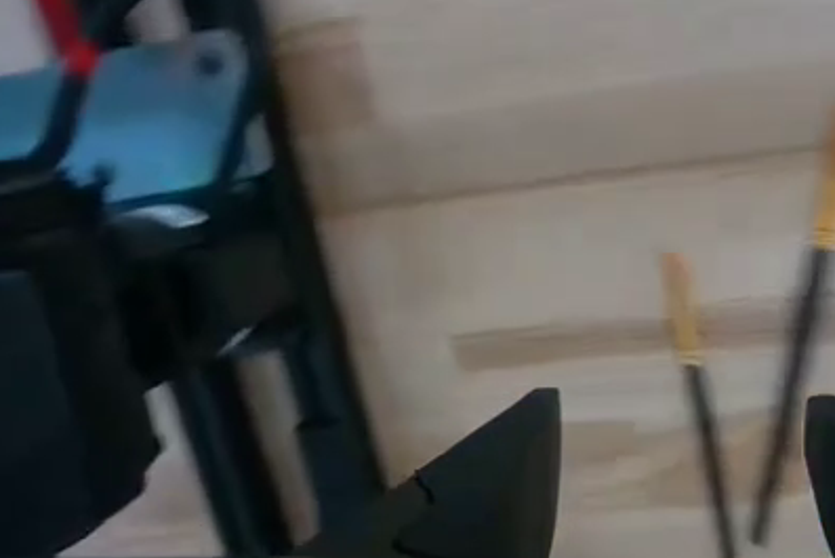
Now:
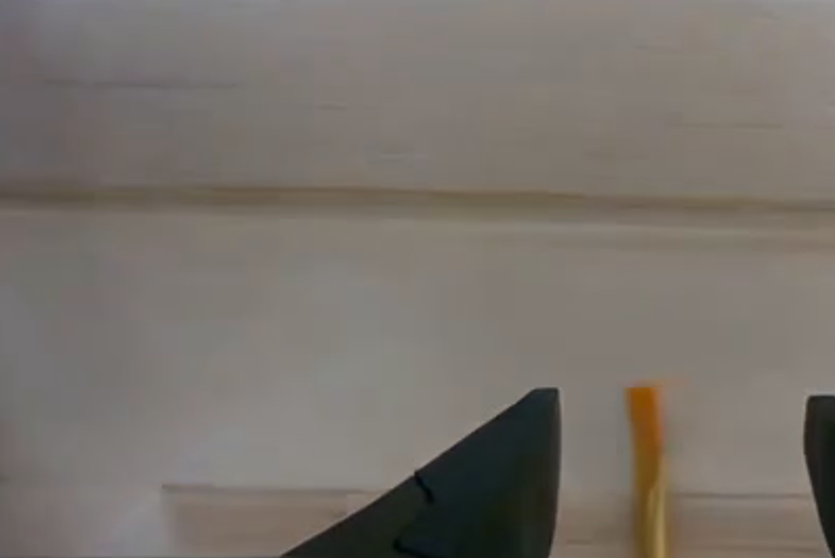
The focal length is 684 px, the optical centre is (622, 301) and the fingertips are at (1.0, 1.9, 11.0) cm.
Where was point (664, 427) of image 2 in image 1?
[686, 271]
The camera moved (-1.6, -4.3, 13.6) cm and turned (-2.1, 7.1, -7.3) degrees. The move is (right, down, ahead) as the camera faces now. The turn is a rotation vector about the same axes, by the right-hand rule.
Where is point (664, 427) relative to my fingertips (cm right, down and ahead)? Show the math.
Match in image 1: (686, 271)
Lens distortion: small
Corrected for the turn = (686, 271) rotated by (2.1, -7.1, 7.3) degrees = (606, 249)
Disparity in y = 249 - 427 = -178 px
Pixels from centre = 249 - 301 = -52 px
Depth = (focal length * move down - pixels from centre * move ahead) / disparity = (684 * (-4.3) - (-52) * 13.6) / (-178) = (-2941.2 - (-707.2)) / (-178) = -2234 / (-178) = 12.6 cm
Right of the camera = (x - centre x) * depth / focal length = (664 - 622) * 12.6 / 684 = 0.8 cm
Down from the camera = (y - centre y) * depth / focal length = (427 - 301) * 12.6 / 684 = 2.3 cm
Offset = (right, down, depth) - fingertips = (0.8, 2.3, 12.6) - (1.0, 1.9, 11.0) = (-0.2, 0.4, 1.6) cm
Between the fingers? maybe
